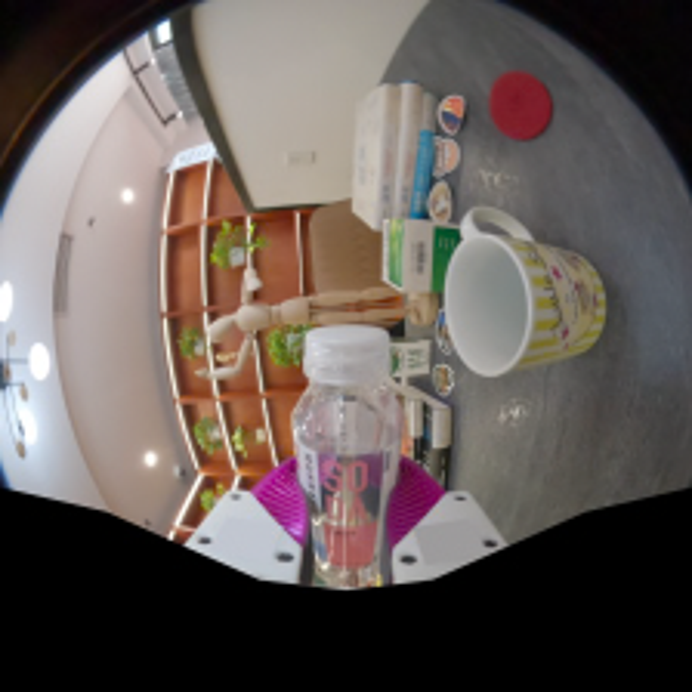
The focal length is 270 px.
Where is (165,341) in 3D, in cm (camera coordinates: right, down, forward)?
(-166.6, -2.9, 205.5)

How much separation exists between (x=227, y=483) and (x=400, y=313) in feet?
9.08

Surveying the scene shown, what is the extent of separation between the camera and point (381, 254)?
3.155ft

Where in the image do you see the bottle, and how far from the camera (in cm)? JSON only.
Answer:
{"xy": [347, 464], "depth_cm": 8.8}

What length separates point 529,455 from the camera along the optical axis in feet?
0.62

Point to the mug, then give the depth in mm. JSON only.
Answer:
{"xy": [520, 304], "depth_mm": 154}

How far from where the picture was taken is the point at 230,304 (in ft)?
7.21

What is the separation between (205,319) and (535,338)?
238.2 cm

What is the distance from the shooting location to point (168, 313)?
6.631 ft

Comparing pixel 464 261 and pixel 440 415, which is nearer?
pixel 464 261

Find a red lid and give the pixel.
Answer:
[523,109]

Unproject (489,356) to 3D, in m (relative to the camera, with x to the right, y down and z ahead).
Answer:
(0.081, 0.007, 0.139)

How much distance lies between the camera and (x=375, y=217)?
349 mm

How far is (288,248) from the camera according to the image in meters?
2.29

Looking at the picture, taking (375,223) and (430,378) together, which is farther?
(430,378)

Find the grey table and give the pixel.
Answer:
(619, 186)

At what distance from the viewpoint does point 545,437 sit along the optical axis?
0.566 ft

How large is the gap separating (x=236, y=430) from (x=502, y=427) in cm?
248.2

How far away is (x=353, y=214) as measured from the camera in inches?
37.74

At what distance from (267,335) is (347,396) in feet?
7.82

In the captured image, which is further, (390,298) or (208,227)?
(208,227)
